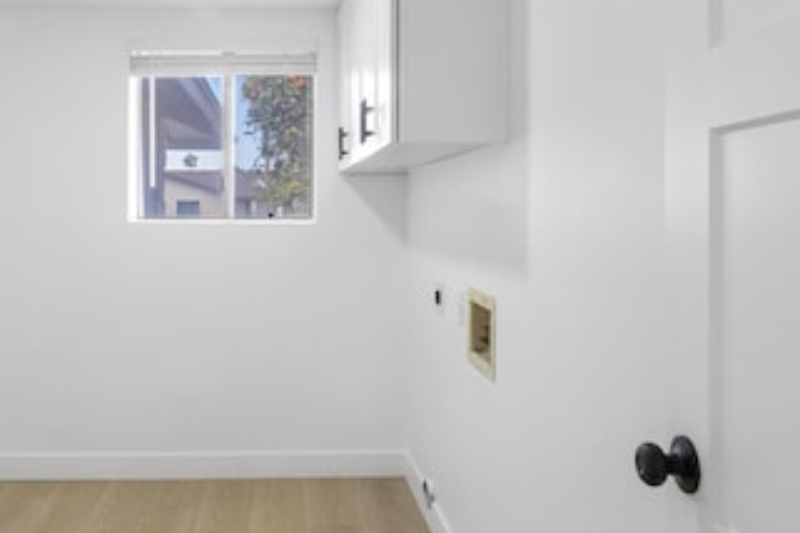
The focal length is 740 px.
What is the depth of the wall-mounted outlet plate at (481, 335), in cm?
228.1
